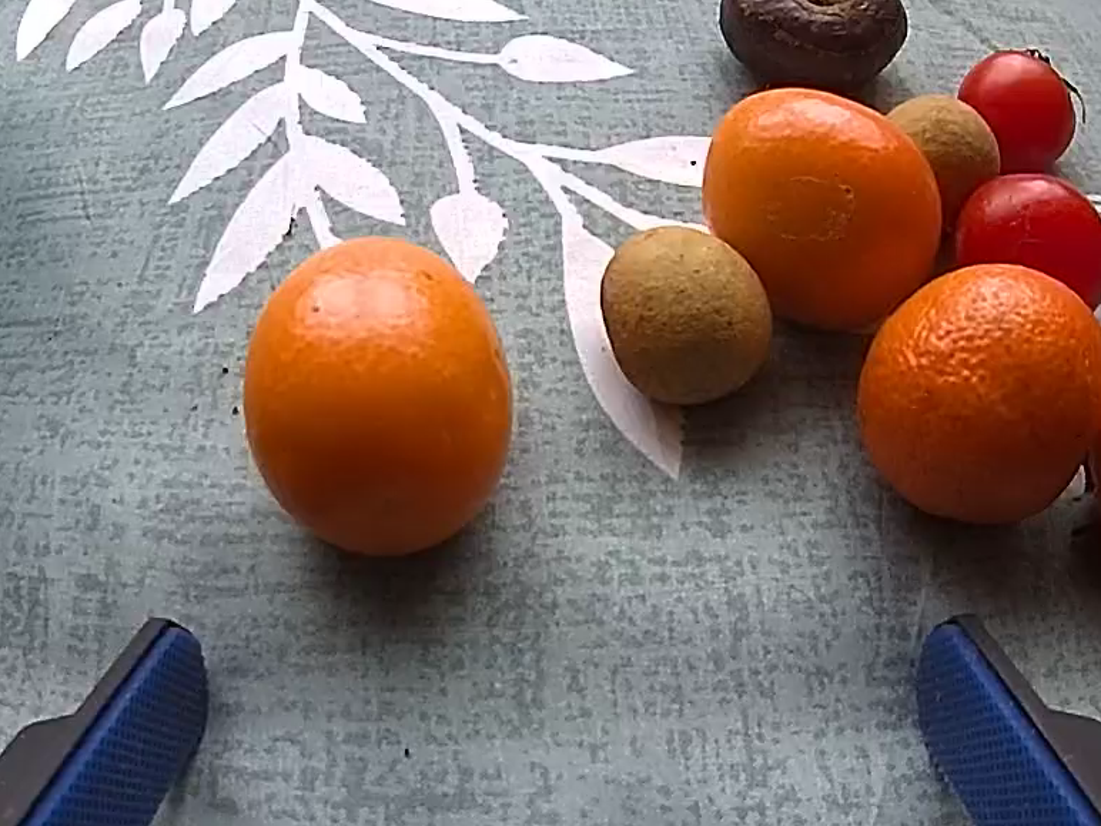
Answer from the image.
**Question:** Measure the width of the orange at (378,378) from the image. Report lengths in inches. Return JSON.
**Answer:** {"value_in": 1.4}

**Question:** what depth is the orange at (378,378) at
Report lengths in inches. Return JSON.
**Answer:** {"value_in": 4.0}

